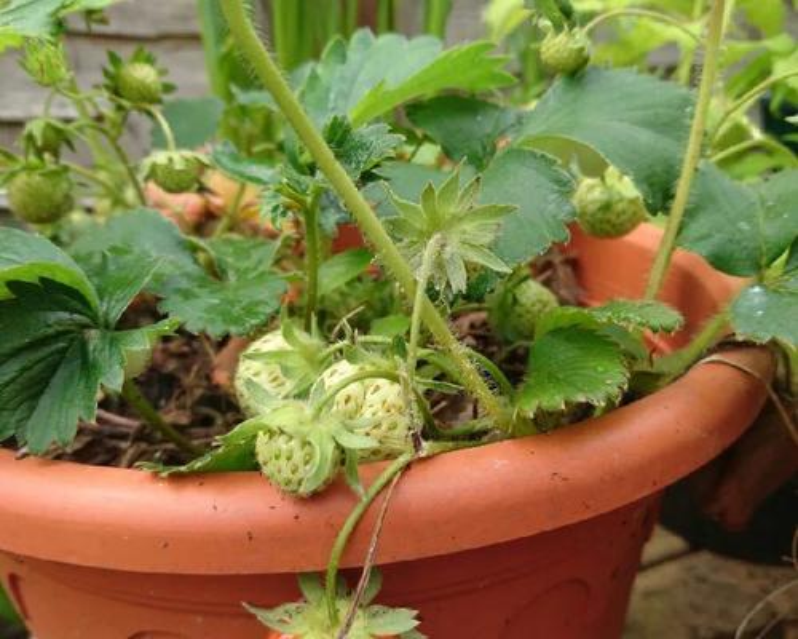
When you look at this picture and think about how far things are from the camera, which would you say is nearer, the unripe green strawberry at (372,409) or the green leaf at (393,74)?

The closer one is the unripe green strawberry.

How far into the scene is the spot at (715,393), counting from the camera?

It's about 17.7 in away.

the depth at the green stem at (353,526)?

Depth: 15.8 in.

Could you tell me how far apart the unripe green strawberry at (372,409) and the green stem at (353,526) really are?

roughly 1.4 in

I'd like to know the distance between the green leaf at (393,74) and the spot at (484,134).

roughly 1.6 in

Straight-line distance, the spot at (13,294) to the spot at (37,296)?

Best guess: 0.3 in.

